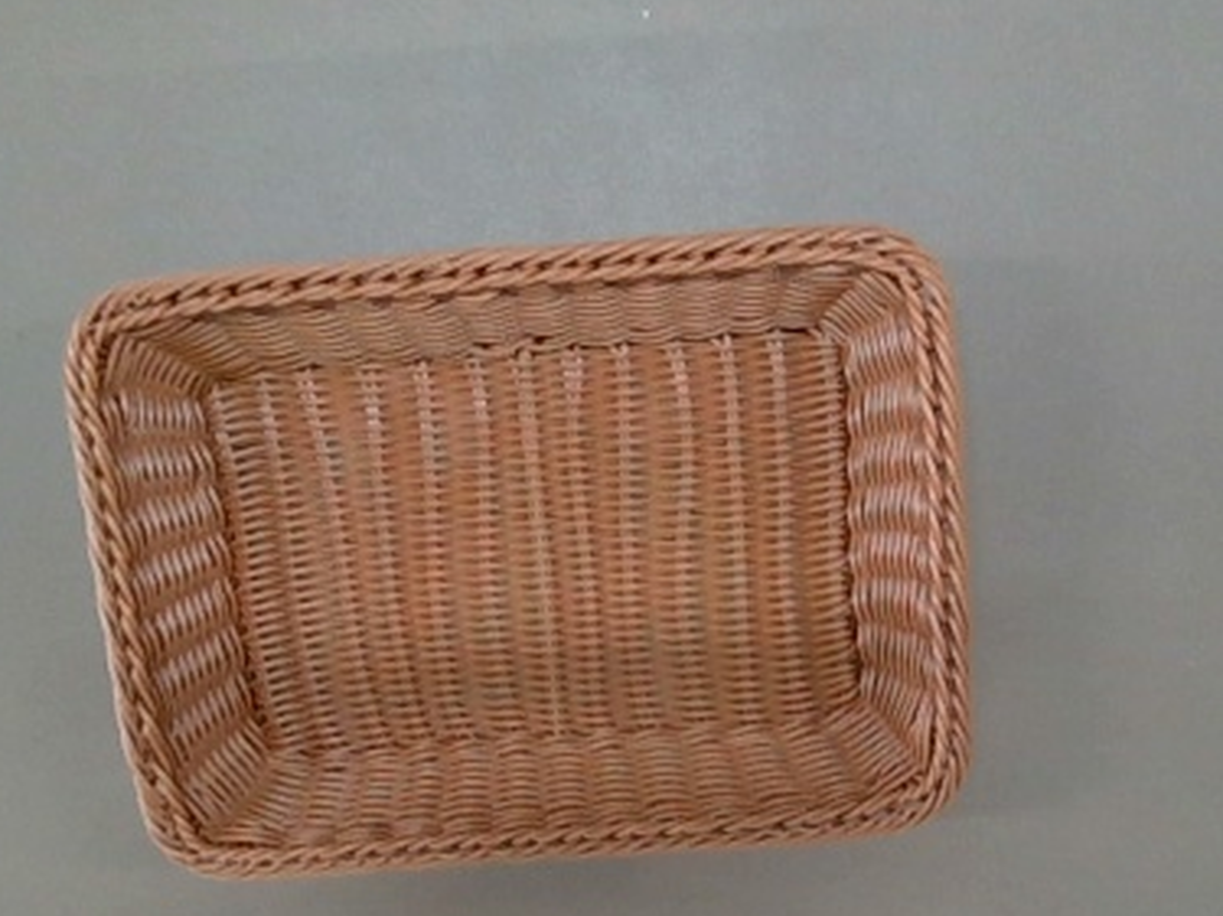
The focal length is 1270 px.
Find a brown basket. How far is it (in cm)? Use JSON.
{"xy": [503, 552], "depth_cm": 54.8}
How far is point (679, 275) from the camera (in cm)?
47.0
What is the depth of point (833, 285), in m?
0.485
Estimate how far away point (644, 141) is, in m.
0.522
